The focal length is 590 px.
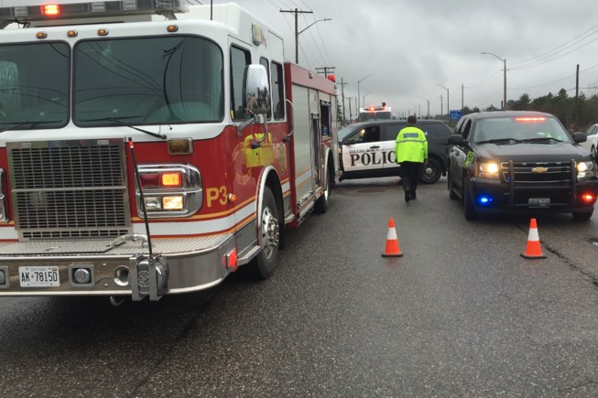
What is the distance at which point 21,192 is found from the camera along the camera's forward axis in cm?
483

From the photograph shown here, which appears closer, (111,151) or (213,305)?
(111,151)

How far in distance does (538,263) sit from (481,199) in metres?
2.63

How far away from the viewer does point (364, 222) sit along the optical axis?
1028 cm

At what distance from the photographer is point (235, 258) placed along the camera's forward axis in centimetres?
506

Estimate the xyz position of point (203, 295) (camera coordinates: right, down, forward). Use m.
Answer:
(-0.97, 1.00, 6.12)

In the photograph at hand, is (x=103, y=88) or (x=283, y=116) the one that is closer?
(x=103, y=88)

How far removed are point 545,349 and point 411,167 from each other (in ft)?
27.5

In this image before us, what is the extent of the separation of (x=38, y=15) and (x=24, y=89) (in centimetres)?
72

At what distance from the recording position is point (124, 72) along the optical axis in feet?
16.3

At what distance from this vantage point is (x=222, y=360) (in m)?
4.36

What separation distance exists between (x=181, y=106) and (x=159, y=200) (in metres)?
0.81

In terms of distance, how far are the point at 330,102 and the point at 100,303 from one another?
23.4ft

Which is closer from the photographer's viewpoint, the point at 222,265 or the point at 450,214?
the point at 222,265

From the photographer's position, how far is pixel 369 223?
400 inches

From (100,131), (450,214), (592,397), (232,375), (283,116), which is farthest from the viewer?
(450,214)

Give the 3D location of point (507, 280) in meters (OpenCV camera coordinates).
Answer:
(2.22, 0.87, 6.12)

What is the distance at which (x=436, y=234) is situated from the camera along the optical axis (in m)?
8.83

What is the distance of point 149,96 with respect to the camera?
4.93 metres

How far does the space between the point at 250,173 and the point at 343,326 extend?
176 centimetres

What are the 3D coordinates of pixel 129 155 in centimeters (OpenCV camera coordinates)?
(-131, -34, 467)

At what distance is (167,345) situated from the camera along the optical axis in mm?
4719

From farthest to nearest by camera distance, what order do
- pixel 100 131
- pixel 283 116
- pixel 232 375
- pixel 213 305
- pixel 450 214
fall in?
pixel 450 214, pixel 283 116, pixel 213 305, pixel 100 131, pixel 232 375
